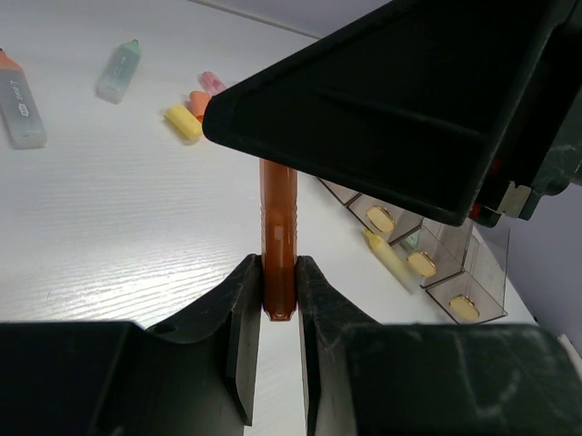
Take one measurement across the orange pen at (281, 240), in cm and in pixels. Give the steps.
Real size ~ 1.2 cm
Endpoints: (262, 240), (296, 240)
Apparent size = 296 - 262 = 34 px
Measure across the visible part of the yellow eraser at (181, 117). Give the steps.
Real size ~ 4.1 cm
Endpoints: (170, 107), (199, 135)
Apparent size = sqrt((199 - 170)**2 + (135 - 107)**2) = 40 px
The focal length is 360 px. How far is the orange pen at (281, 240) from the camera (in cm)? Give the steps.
Distance from the camera = focal length * real size / apparent size = 360 * 1.2 / 34 = 12.7 cm
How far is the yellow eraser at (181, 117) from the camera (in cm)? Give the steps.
Distance from the camera = focal length * real size / apparent size = 360 * 4.1 / 40 = 36.9 cm
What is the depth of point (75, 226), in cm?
27.5
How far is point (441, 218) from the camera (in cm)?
10.1
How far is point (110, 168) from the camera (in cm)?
31.6
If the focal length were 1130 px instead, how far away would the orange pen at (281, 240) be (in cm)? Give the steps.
Distance from the camera = focal length * real size / apparent size = 1130 * 1.2 / 34 = 39.9 cm
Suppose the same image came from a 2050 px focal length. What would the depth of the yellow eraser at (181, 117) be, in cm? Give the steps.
Distance from the camera = focal length * real size / apparent size = 2050 * 4.1 / 40 = 210.1 cm
